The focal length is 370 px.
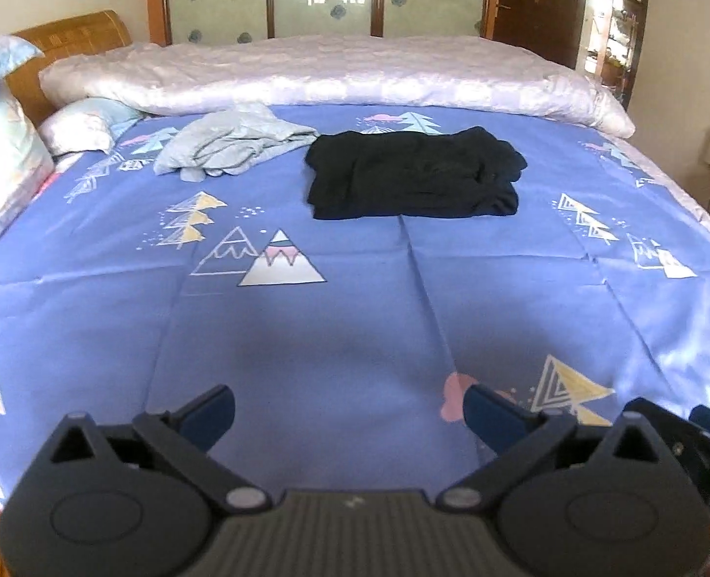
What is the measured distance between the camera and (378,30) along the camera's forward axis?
70.78 inches

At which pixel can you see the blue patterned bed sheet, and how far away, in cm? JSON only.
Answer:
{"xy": [296, 335], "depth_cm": 31.4}

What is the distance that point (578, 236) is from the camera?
45.1cm

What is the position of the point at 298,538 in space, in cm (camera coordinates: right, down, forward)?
(-0.9, 3.9, 4.7)

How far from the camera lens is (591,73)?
7.086ft

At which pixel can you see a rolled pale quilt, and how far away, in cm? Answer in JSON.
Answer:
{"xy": [335, 74], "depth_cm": 82.7}

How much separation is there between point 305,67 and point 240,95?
0.228 m

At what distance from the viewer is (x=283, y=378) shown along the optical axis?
0.280m

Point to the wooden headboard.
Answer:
(74,33)

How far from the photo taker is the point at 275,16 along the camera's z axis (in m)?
1.695

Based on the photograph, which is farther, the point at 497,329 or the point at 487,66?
the point at 487,66

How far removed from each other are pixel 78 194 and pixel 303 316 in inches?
21.95

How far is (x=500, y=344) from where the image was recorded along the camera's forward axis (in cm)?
30.8

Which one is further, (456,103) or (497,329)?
(456,103)

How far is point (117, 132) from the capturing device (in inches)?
29.27

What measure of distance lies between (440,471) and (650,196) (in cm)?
76.2

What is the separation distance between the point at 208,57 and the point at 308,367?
1.381 meters

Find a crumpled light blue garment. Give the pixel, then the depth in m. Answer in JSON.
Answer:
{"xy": [232, 140], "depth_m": 0.528}

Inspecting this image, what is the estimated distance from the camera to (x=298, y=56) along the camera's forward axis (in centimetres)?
103.8

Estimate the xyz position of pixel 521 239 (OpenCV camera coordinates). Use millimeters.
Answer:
(215, -64, 435)

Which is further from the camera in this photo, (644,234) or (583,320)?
(644,234)
